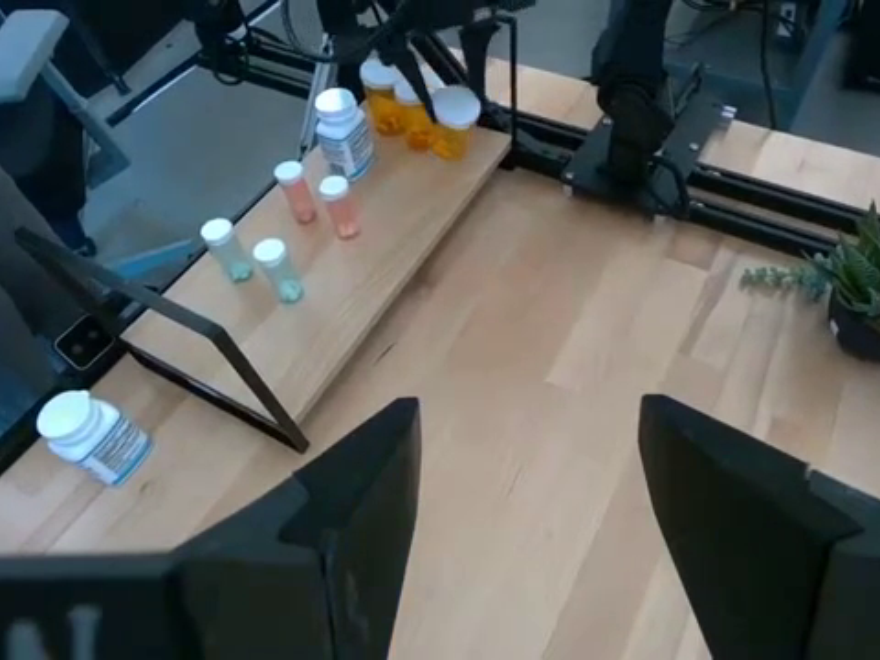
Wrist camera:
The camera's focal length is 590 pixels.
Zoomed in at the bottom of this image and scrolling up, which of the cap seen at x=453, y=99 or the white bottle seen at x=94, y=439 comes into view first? the white bottle
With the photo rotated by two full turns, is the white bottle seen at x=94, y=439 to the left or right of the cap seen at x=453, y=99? left
